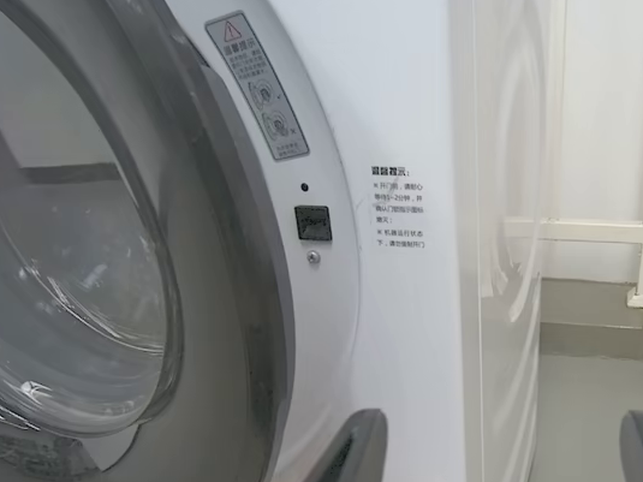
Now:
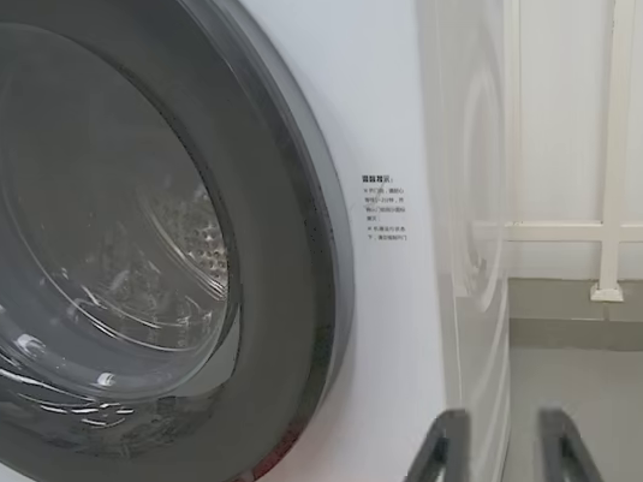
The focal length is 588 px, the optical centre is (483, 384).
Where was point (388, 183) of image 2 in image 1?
[404, 177]
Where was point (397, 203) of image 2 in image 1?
[413, 202]
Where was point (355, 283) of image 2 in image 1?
[361, 297]
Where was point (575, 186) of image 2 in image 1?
[615, 183]
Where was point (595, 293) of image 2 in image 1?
[632, 299]
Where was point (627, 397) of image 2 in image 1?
out of view
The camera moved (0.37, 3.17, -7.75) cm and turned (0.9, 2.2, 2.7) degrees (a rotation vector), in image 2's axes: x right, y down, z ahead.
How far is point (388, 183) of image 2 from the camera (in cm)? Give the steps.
Match in image 1: (404, 177)
Lens distortion: small
With the camera's turn undone = (404, 177) rotated by (-0.9, -2.2, -2.7) degrees = (372, 191)
Parallax in x = 372 - 388 = -16 px
Pixels from centre = 372 - 483 = -111 px
Depth = (focal length × move right - pixels from centre × move ahead) / parallax = (588 × 0.37 - (-111) × (-7.75)) / (-16) = (217.56 - 860.25) / (-16) = -642.69 / (-16) = 40.2 cm
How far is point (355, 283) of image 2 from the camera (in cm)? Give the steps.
Match in image 1: (361, 297)
Lens distortion: small
With the camera's turn undone = (361, 297) rotated by (-0.9, -2.2, -2.7) degrees = (334, 312)
Parallax in y = 312 - 283 = 29 px
Pixels from centre = 312 - 384 = -72 px
Depth = (focal length × move down - pixels from centre × move ahead) / parallax = (588 × 3.17 - (-72) × (-7.75)) / 29 = (1863.96 - 558) / 29 = 1305.96 / 29 = 45.0 cm
